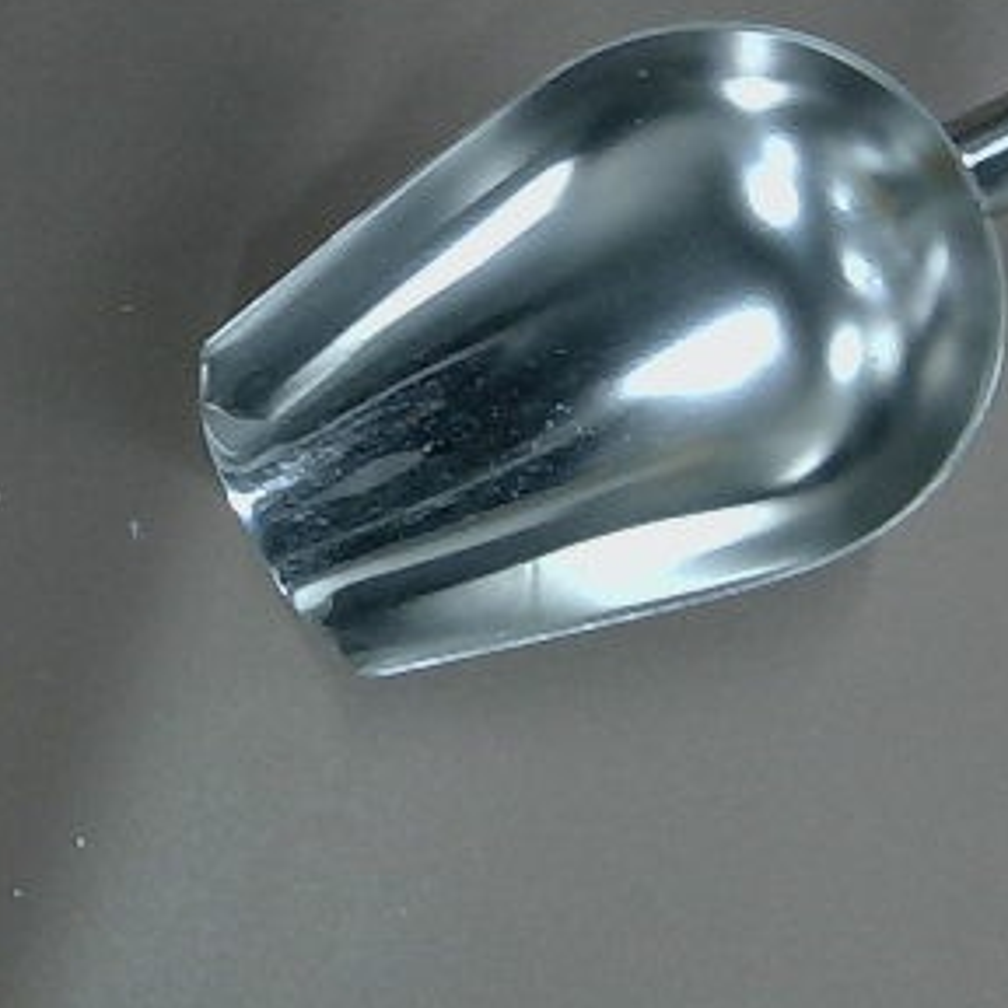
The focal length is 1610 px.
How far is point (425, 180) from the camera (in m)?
0.291
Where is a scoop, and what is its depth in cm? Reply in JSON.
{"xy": [617, 358], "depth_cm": 29.6}
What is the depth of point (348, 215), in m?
0.316
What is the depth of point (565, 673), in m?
0.318
